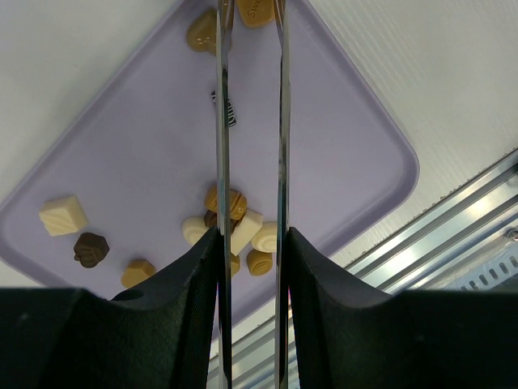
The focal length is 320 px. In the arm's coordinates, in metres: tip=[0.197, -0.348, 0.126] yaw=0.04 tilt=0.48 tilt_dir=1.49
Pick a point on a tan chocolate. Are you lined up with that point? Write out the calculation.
Tan chocolate: pixel (257, 12)
Spot straight below the gripper: (244, 164)
Gap right in the picture ≈ 0.009 m
Gap up in the picture ≈ 0.104 m
Picture right, in the arm's axes = (cos(yaw), sin(yaw)) = (cos(0.04), sin(0.04)) = (0.999, 0.040)
Picture up, in the arm's axes = (-sin(yaw), cos(yaw)) = (-0.040, 0.999)
Move = gap right · picture right + gap up · picture up = 0.009 · (0.999, 0.040) + 0.104 · (-0.040, 0.999) = (0.005, 0.104) m
New position = tip + move = (0.197, -0.348) + (0.005, 0.104) = (0.202, -0.244) m
Distance to move = √(0.005² + 0.104²) = 0.104 m
Lined up (within 0.02 m)? 0.104 ≥ 0.02, so no
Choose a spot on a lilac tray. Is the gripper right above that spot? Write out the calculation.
Lilac tray: pixel (135, 158)
Spot straight below the gripper: (244, 164)
Gap right in the picture ≈ -0.083 m
Gap up in the picture ≈ 0.006 m
Picture right, in the arm's axes = (cos(yaw), sin(yaw)) = (cos(0.04), sin(0.04)) = (0.999, 0.040)
Picture up, in the arm's axes = (-sin(yaw), cos(yaw)) = (-0.040, 0.999)
Move = gap right · picture right + gap up · picture up = -0.083 · (0.999, 0.040) + 0.006 · (-0.040, 0.999) = (-0.083, 0.003) m
New position = tip + move = (0.197, -0.348) + (-0.083, 0.003) = (0.114, -0.345) m
Distance to move = √((-0.083)² + 0.003²) = 0.083 m
Lined up (within 0.02 m)? 0.083 ≥ 0.02, so no
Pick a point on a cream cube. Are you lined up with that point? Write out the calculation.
Cream cube: pixel (61, 215)
Spot straight below the gripper: (244, 164)
Gap right in the picture ≈ -0.141 m
Gap up in the picture ≈ -0.034 m
Picture right, in the arm's axes = (cos(yaw), sin(yaw)) = (cos(0.04), sin(0.04)) = (0.999, 0.040)
Picture up, in the arm's axes = (-sin(yaw), cos(yaw)) = (-0.040, 0.999)
Move = gap right · picture right + gap up · picture up = -0.141 · (0.999, 0.040) + (-0.034) · (-0.040, 0.999) = (-0.139, -0.040) m
New position = tip + move = (0.197, -0.348) + (-0.139, -0.040) = (0.058, -0.388) m
Distance to move = √((-0.139)² + (-0.040)²) = 0.145 m
Lined up (within 0.02 m)? 0.145 ≥ 0.02, so no
